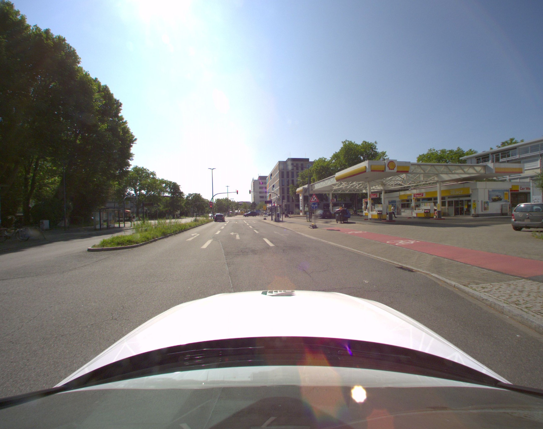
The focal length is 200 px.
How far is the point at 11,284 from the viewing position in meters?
4.41

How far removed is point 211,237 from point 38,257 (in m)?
7.41

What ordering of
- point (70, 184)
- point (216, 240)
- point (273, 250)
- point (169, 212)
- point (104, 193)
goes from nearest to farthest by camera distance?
point (273, 250)
point (216, 240)
point (70, 184)
point (104, 193)
point (169, 212)

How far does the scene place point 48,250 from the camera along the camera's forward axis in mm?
9659

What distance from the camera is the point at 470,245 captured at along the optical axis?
301 inches

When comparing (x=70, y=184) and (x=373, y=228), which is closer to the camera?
(x=373, y=228)

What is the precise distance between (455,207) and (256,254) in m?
31.8

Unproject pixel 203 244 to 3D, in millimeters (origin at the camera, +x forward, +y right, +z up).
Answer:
(9987, -3505, -1514)

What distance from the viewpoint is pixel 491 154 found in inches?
1578

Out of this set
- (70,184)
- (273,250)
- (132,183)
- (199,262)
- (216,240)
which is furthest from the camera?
(132,183)

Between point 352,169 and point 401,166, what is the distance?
4498mm

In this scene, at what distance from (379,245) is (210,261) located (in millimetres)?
7006

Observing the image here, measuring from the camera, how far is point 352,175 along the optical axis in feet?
71.8

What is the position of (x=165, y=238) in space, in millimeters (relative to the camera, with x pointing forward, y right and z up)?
(12777, -6886, -1546)

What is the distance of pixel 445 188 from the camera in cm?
2819

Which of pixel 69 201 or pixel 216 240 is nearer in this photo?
pixel 216 240

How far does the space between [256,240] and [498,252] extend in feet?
31.4

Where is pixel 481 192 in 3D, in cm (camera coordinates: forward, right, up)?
(2471, 2513, 249)

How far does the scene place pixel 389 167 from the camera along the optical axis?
19.4m

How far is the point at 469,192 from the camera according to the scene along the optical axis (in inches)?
994

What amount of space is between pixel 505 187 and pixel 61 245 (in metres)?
43.3

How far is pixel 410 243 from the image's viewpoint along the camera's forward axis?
340 inches

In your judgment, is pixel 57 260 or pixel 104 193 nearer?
pixel 57 260
